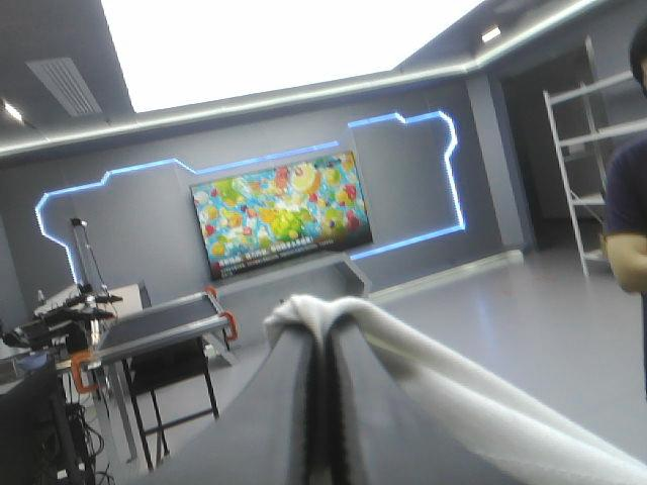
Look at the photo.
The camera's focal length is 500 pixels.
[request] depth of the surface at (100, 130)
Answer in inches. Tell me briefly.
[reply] The surface at (100, 130) appears at a camera distance of 191.3in.
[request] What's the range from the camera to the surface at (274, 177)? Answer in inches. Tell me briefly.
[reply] The camera sees the surface at (274, 177) at a depth of 213.7in.
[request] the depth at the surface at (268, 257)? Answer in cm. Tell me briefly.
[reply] The surface at (268, 257) is at a depth of 534.8cm.
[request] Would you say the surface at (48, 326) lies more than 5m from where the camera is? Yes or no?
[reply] no
